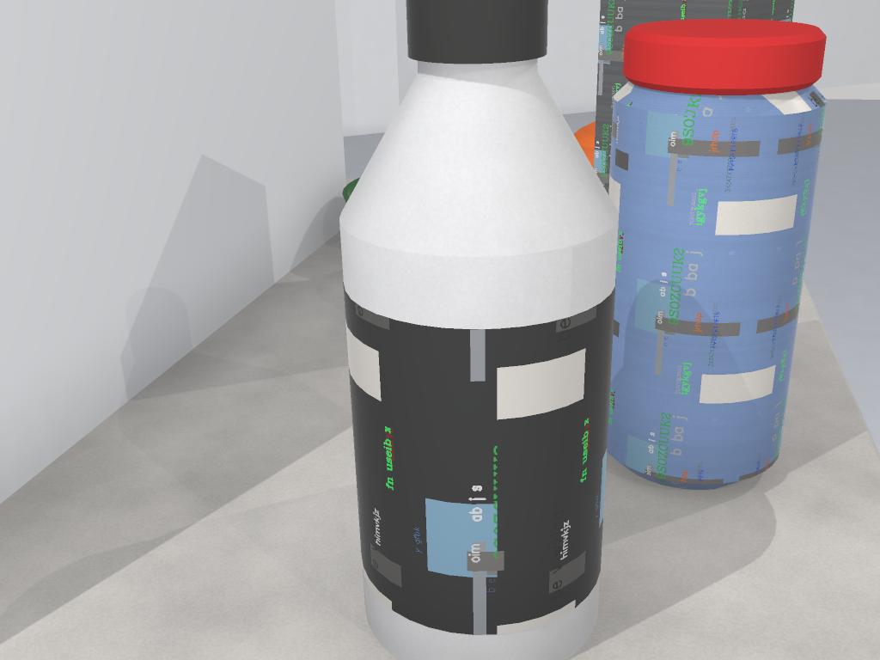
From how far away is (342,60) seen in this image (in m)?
3.92

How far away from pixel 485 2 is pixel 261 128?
0.983 feet

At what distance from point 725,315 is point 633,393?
0.04m

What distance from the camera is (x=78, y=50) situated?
0.33 meters

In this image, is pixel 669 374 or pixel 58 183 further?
pixel 58 183

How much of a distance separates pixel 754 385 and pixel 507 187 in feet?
0.45

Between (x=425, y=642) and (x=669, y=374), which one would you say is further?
(x=669, y=374)

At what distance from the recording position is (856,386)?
1.81 metres

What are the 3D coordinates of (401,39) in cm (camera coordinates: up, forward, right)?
(77.8, 257.0, -10.3)

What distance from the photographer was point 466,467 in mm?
211

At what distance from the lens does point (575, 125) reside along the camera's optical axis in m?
4.15

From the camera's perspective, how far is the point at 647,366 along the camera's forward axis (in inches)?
11.66

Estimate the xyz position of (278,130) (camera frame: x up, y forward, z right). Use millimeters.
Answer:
(102, 488, -83)

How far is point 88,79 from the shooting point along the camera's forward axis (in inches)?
13.31

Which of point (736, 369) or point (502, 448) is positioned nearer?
point (502, 448)

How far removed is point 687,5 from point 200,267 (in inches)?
9.50

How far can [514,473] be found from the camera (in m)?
0.21
